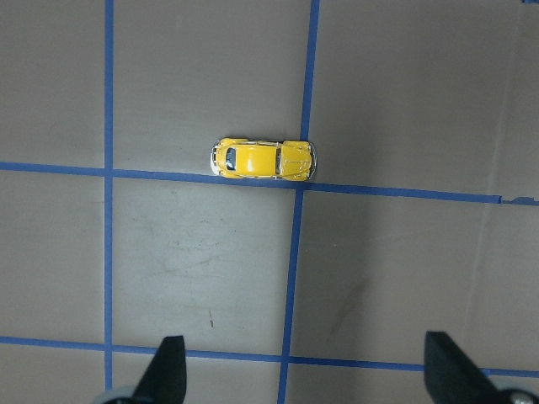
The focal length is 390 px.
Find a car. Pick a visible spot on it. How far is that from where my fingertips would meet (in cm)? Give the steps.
Where the fingertips would meet: at (302, 343), depth ≈ 16.0 cm
Car: at (289, 160), depth ≈ 45.5 cm
Ahead = object depth - fingertip depth = 45.5 - 16.0 = 29.5 cm
Right of the fingertips ≈ 0.8 cm
Down from the fingertips ≈ -10.8 cm
Total distance = sqrt(ahead^2 + right^2 + down^2) = sqrt(29.5^2 + 0.8^2 + (-10.8)^2) = 31.4 cm
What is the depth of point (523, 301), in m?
0.518
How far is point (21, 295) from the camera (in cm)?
51.4
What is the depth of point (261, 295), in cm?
51.5
